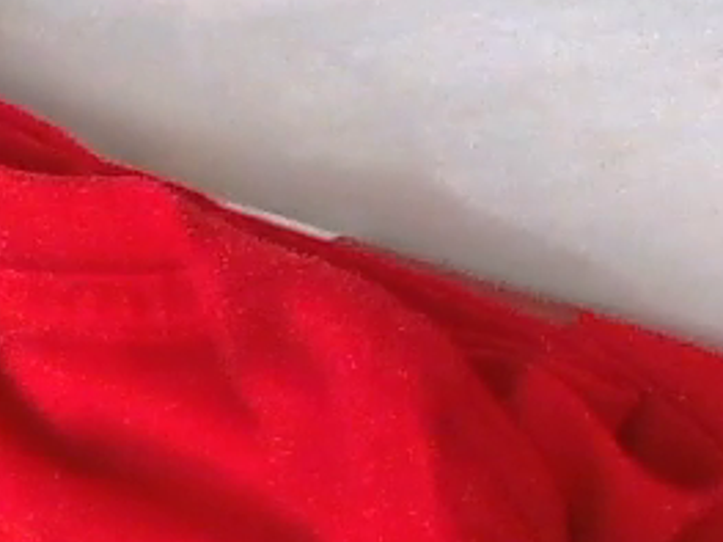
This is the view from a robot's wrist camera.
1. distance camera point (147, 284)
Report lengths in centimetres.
16.2 centimetres from the camera.
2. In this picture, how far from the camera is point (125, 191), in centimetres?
Approximately 16.1 centimetres.
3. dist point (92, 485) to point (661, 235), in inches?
About 3.7 inches, straight-line.
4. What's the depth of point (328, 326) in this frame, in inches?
Depth: 5.4 inches.
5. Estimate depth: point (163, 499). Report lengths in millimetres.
Roughly 165 millimetres.
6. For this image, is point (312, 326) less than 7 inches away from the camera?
yes
